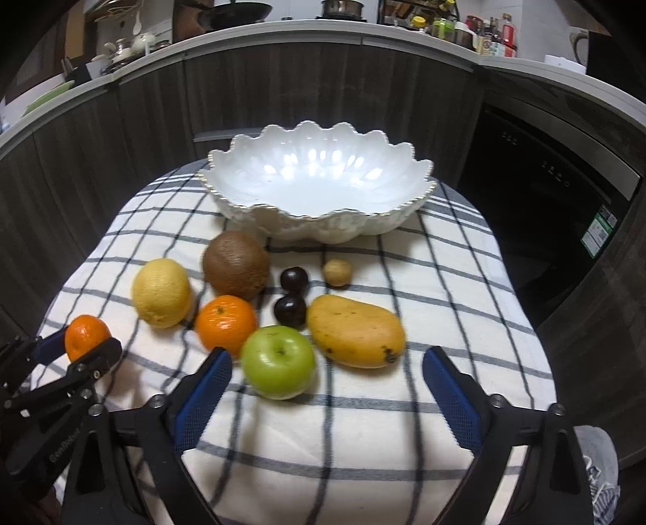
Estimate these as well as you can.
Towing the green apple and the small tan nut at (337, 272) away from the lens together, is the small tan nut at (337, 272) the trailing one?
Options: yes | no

no

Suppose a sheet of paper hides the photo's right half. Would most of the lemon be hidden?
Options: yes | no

no

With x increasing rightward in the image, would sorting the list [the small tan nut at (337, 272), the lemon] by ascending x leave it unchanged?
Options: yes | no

no

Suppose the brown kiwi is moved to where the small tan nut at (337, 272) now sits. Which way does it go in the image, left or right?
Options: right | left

right

